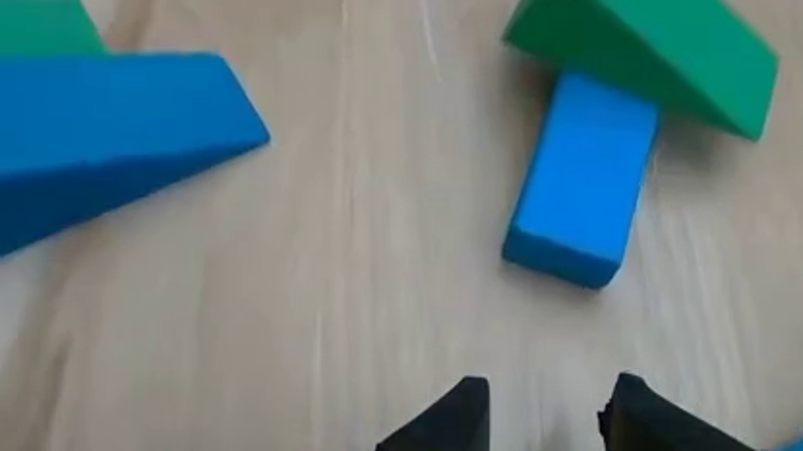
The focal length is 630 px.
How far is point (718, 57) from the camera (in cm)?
14.3
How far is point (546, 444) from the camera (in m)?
0.13
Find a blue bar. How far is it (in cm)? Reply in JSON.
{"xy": [585, 179], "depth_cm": 13.5}
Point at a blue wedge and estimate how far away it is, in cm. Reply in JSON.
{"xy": [66, 132], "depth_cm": 12.1}
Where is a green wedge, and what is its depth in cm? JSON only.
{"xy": [645, 26], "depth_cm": 13.2}
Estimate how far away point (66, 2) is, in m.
0.15
